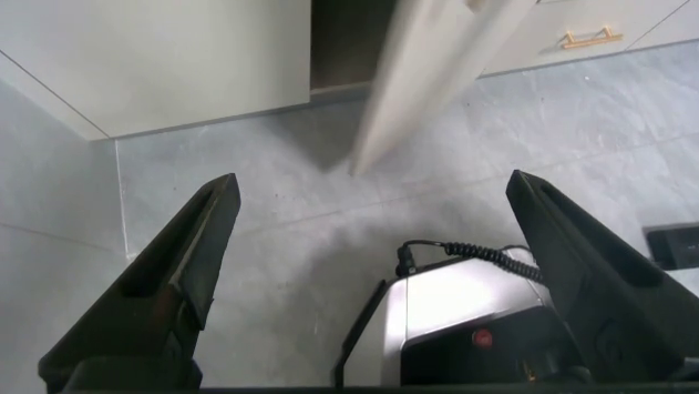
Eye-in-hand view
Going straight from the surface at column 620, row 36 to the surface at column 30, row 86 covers 113.7 centimeters.
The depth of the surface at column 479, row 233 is 84.2 centimeters.
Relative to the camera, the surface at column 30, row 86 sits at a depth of 51.1 centimeters.
